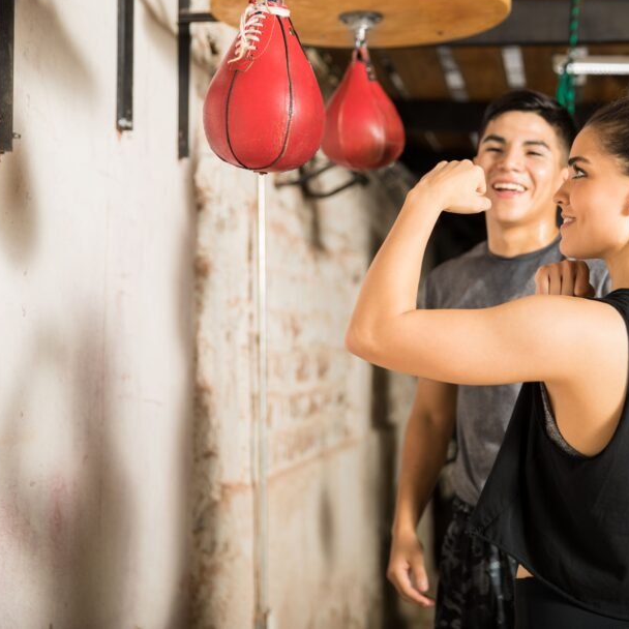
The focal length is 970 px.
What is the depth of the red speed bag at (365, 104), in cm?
211.5
